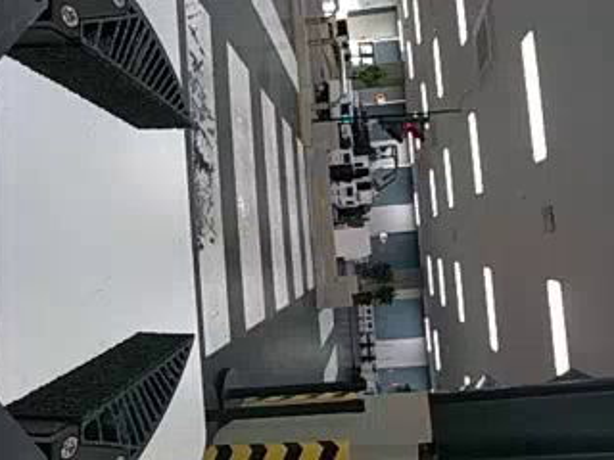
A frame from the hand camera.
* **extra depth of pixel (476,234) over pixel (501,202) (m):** 1.40
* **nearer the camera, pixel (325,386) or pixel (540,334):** pixel (325,386)
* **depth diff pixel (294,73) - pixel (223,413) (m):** 3.95
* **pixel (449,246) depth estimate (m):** 8.89
